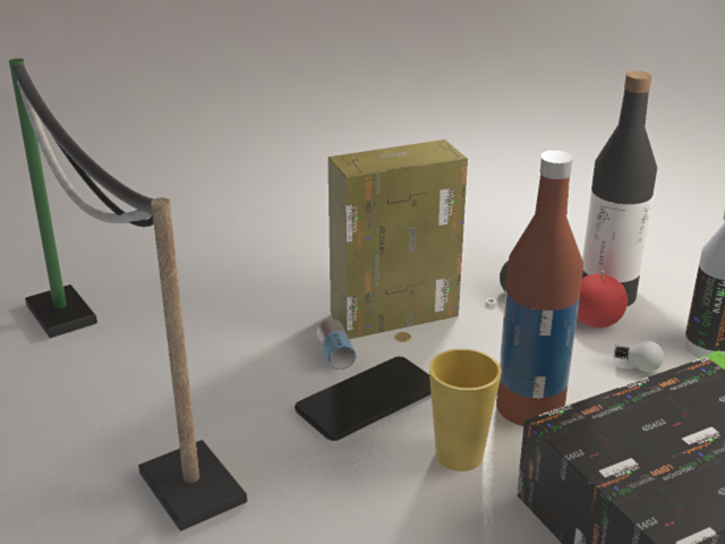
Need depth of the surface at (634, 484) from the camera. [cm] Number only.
85.4
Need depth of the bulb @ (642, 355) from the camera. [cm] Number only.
114.2
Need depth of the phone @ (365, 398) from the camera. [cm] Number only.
110.3
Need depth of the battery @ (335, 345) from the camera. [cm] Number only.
115.2
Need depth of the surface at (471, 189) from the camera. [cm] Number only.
159.4
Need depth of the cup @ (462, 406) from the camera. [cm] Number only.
95.8
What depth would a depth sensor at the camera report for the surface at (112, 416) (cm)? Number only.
108.7
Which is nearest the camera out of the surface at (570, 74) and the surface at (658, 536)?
surface at (658, 536)
